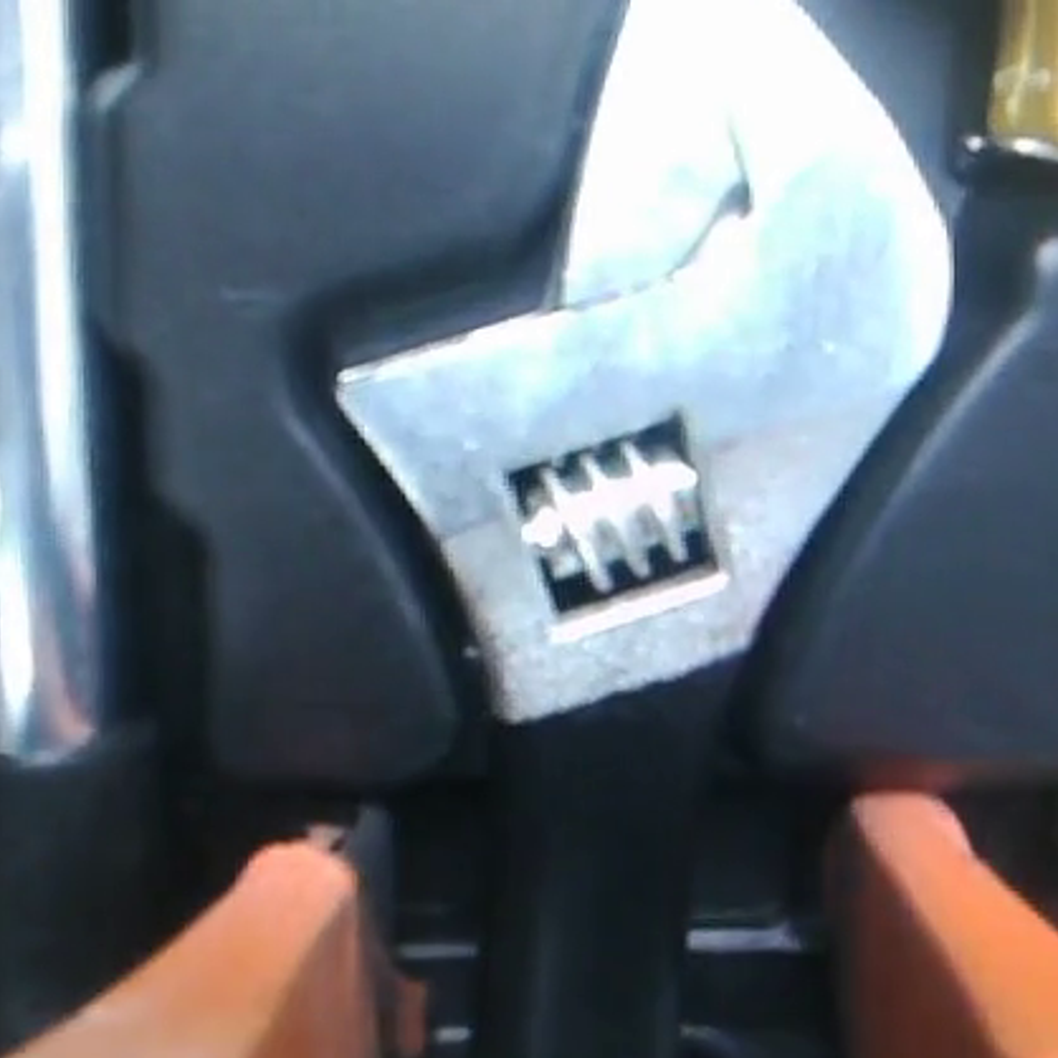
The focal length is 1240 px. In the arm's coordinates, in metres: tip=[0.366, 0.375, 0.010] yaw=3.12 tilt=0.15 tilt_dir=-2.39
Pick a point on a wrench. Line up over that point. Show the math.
Wrench: at (634, 484)
Where the gripper would land: (623, 886)
Gap right in the image ≈ -0.002 m
Gap up in the image ≈ 0.042 m
Image right, in the arm's axes = (cos(yaw), sin(yaw)) = (cos(3.12), sin(3.12)) = (-1.000, 0.022)
Image up, in the arm's axes = (-sin(yaw), cos(yaw)) = (-0.022, -1.000)
Move = gap right × image right + gap up × image up = -0.002 × (-1.000, 0.022) + 0.042 × (-0.022, -1.000) = (0.001, -0.042) m
Target = tip + move = (0.366, 0.375) + (0.001, -0.042) = (0.367, 0.333) m
Length of the move = √(0.001² + (-0.042)²) = 0.042 m
Lined up before moving (within 0.02 m)? 0.042 ≥ 0.02, so no
